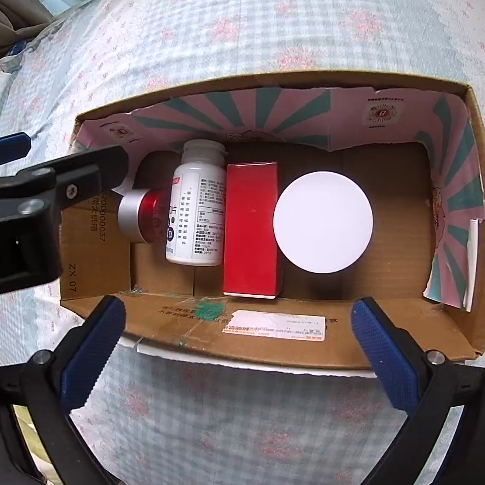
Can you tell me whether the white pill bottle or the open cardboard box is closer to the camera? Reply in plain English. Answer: Looking at the white pill bottle and the open cardboard box, the camera sits closer to the open cardboard box.
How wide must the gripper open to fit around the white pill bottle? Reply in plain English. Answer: From the image, the width of the white pill bottle is estimated at 46 mm.
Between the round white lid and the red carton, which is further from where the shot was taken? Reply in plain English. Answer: Of the pair the red carton and the round white lid, the one farther out is the red carton.
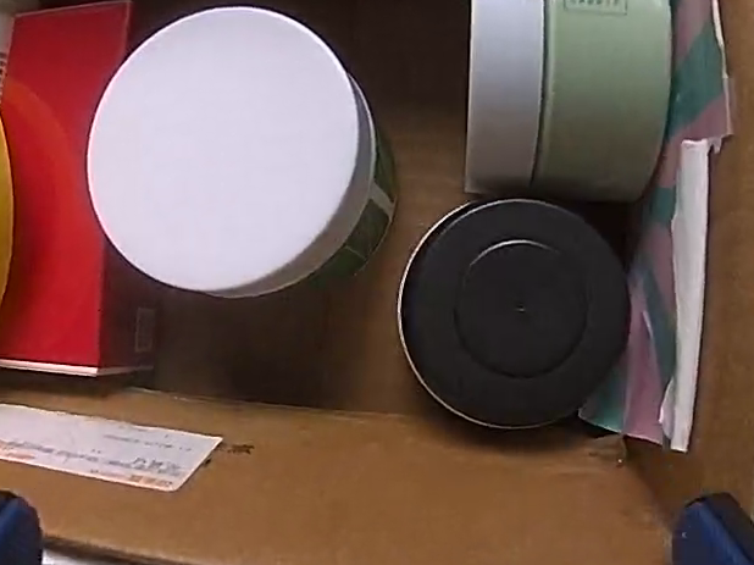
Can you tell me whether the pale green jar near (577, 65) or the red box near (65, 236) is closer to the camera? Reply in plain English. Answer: Looking at the pale green jar near (577, 65) and the red box near (65, 236), the camera sits closer to the pale green jar.
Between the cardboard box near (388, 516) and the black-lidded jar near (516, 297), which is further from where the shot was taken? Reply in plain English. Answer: Of the pair the black-lidded jar near (516, 297) and the cardboard box near (388, 516), the one farther out is the black-lidded jar.
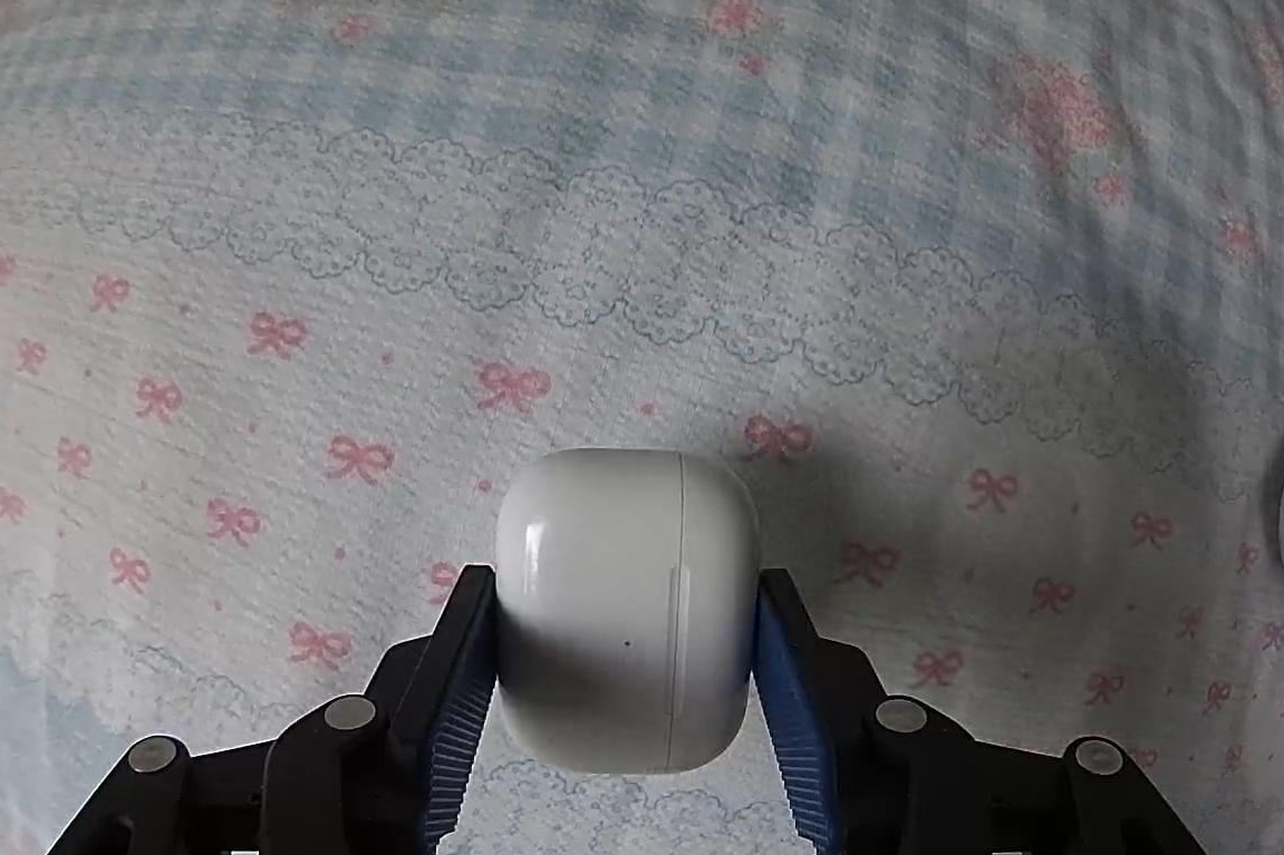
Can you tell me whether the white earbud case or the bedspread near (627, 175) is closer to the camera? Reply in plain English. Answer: Looking at the white earbud case and the bedspread, the camera sits closer to the white earbud case.
